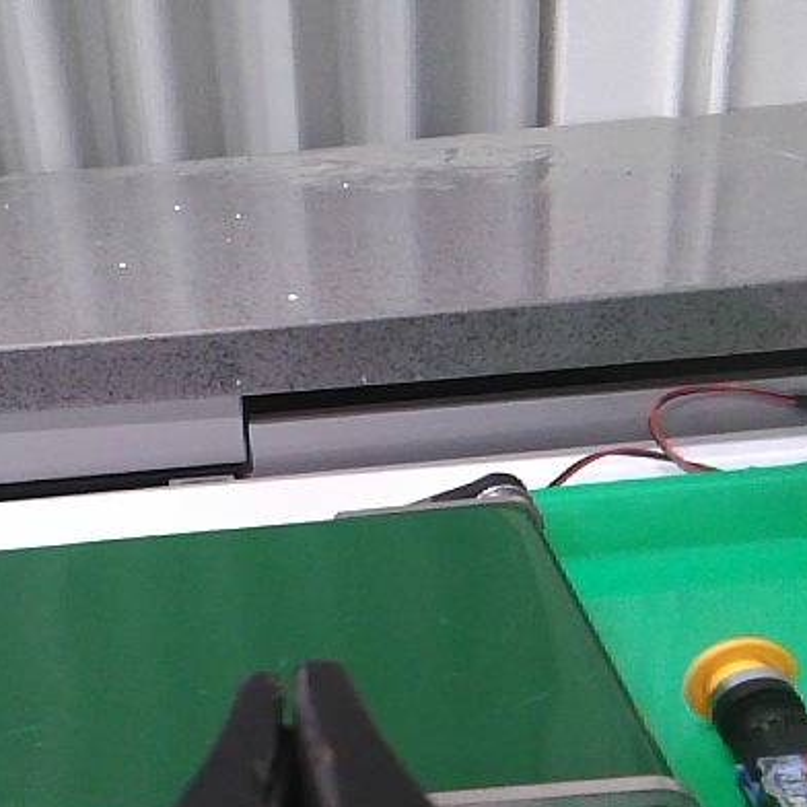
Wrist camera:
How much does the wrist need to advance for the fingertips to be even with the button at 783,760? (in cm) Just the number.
12.9
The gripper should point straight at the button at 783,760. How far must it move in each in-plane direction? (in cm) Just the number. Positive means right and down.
[+13.3, +9.8]
